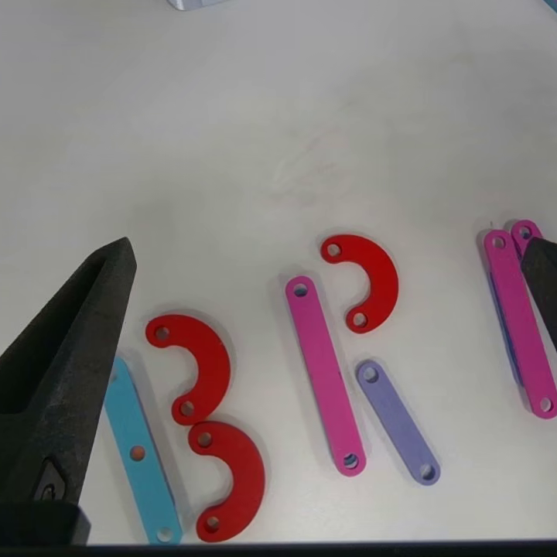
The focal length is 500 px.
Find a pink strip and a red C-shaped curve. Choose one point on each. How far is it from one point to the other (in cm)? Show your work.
Pink strip: at (300, 291), depth ≈ 33.6 cm
Red C-shaped curve: at (176, 329), depth ≈ 32.2 cm
Offset in the image plane ≈ 8.4 cm
Depth offset = 33.6 − 32.2 = 1.4 cm
Distance = √(offset in the image plane² + depth offset²) = √(8.4² + 1.4²) = 8.5 cm
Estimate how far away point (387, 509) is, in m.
0.32
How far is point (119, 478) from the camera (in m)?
0.31
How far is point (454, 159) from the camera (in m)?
0.36
